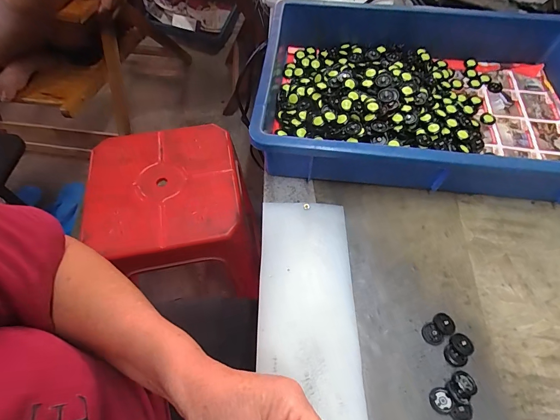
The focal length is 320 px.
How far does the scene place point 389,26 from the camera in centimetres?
45.4

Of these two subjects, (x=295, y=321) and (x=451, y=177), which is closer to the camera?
(x=295, y=321)

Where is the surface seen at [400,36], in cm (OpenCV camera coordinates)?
(17.3, -25.0, 46.3)

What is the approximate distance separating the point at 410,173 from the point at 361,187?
2.32 inches

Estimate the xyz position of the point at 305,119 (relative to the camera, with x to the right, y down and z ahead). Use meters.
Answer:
(0.032, -0.115, 0.406)

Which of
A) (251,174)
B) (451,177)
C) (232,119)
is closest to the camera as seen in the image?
(451,177)

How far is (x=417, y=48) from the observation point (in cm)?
47.4

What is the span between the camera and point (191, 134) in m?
0.643

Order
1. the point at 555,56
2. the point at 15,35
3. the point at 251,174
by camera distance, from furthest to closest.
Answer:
1. the point at 251,174
2. the point at 15,35
3. the point at 555,56

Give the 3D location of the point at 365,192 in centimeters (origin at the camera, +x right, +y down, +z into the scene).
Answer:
(10.4, -2.1, 38.8)

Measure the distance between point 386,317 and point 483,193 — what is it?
0.197 metres

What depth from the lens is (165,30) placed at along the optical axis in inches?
55.32

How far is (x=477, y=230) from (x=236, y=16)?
129.4 centimetres

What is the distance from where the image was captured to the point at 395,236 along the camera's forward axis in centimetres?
36.2

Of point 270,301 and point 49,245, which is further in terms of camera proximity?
point 270,301

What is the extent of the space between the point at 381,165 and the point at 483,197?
14.5 centimetres

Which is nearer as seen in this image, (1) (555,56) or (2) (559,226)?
(2) (559,226)

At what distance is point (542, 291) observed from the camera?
330 millimetres

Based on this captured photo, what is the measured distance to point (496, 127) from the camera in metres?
0.431

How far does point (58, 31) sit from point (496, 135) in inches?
36.96

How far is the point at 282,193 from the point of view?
390 mm

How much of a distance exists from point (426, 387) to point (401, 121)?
0.285m

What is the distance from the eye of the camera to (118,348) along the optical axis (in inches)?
9.96
